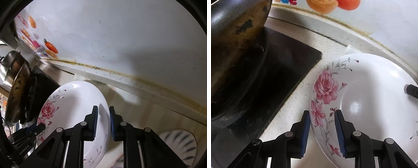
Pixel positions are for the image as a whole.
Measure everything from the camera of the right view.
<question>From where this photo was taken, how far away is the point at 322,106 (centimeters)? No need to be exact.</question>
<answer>13 centimeters</answer>
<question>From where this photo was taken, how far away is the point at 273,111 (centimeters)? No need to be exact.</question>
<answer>17 centimeters</answer>
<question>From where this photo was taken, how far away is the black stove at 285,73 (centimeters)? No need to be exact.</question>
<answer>20 centimeters</answer>
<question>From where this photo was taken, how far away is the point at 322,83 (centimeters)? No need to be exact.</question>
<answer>13 centimeters</answer>
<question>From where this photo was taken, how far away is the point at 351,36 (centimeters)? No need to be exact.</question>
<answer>23 centimeters</answer>
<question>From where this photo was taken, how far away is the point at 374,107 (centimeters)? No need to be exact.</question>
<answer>15 centimeters</answer>
